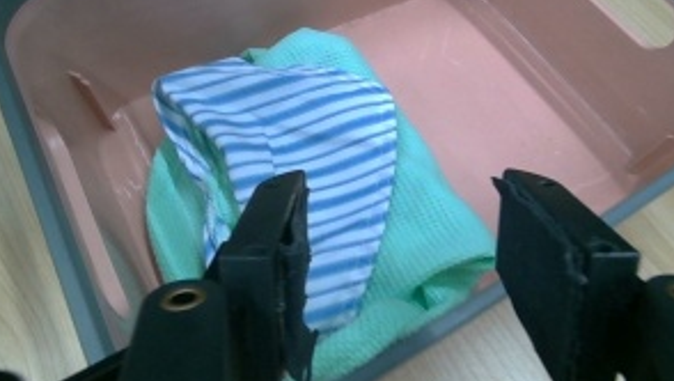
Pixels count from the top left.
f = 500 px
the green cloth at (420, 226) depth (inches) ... 8.4
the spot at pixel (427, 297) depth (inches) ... 8.0
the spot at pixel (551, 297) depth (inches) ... 3.1
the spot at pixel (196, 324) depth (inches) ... 2.5
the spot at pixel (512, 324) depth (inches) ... 8.8
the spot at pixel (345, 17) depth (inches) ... 11.8
